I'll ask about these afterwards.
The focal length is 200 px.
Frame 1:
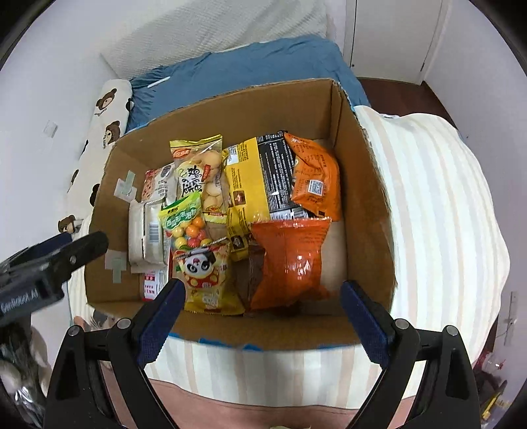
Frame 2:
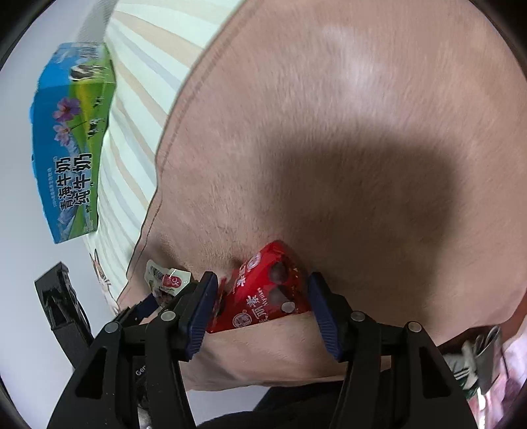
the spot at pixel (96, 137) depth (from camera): 7.3 inches
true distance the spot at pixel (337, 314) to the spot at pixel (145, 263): 8.6 inches
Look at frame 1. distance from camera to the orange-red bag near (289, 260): 7.9 inches
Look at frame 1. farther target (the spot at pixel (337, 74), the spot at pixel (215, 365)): the spot at pixel (337, 74)
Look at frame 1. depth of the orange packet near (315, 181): 8.3 inches
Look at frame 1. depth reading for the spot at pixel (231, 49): 38.7 inches
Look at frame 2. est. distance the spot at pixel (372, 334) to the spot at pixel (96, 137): 12.9 inches
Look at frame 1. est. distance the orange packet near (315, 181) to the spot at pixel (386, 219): 3.8 inches
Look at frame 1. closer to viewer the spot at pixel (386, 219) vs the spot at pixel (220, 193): the spot at pixel (386, 219)
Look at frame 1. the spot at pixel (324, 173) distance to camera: 8.4 inches
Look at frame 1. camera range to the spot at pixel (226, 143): 10.7 inches
